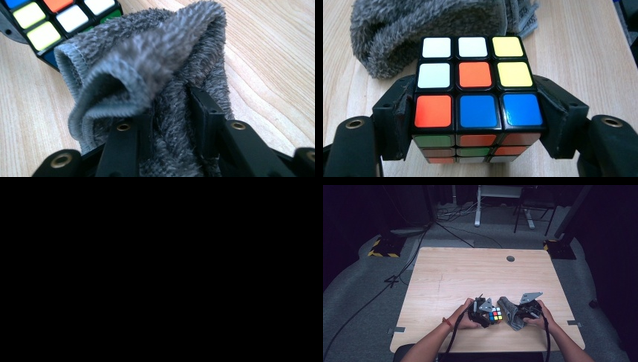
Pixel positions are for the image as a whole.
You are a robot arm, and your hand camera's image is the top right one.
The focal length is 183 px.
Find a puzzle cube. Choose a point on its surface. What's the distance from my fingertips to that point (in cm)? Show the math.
Where the fingertips would meet: pixel (476, 95), depth ≈ 11.2 cm
Puzzle cube: pixel (475, 97), depth ≈ 8.0 cm
Forward = object depth - fingertip depth = 8.0 - 11.2 = -3.2 cm
Right of the fingertips ≈ -0.3 cm
Down from the fingertips ≈ 0.0 cm
Distance = √(forward² + right² + down²) = √((-3.2)² + (-0.3)² + 0.0²) = 3.2 cm
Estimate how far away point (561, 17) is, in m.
0.186
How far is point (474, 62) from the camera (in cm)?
8.8
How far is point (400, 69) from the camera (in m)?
0.164
